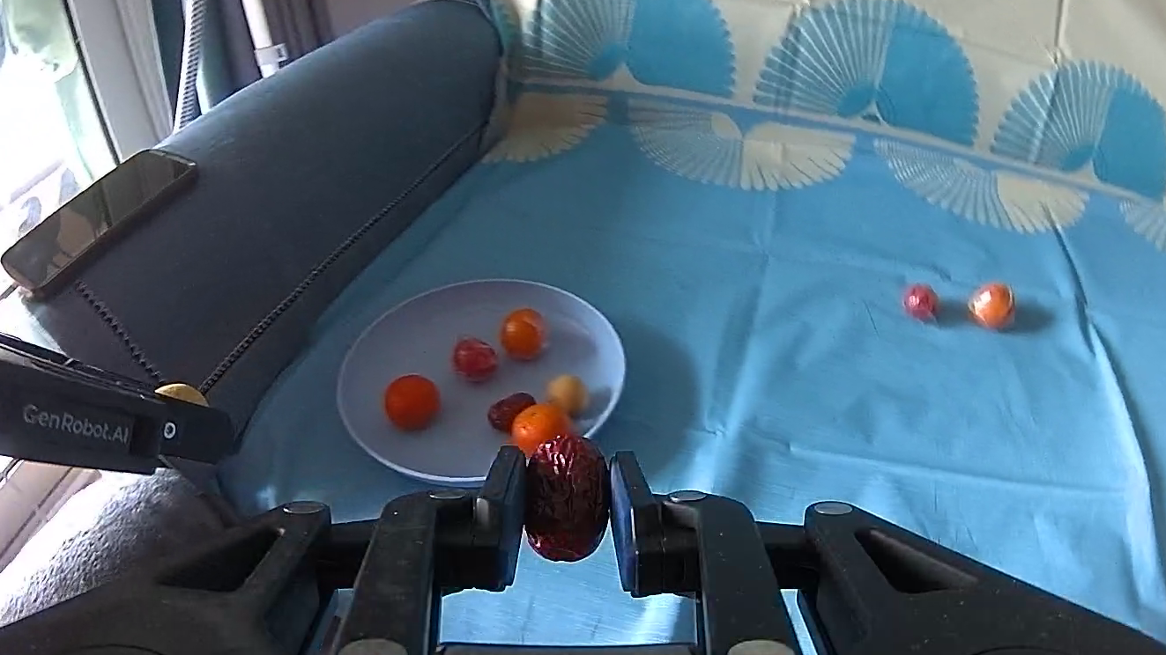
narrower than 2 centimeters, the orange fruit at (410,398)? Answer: No.
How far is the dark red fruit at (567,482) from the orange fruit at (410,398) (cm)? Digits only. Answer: 32.2
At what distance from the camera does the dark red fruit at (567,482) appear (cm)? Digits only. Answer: 12.6
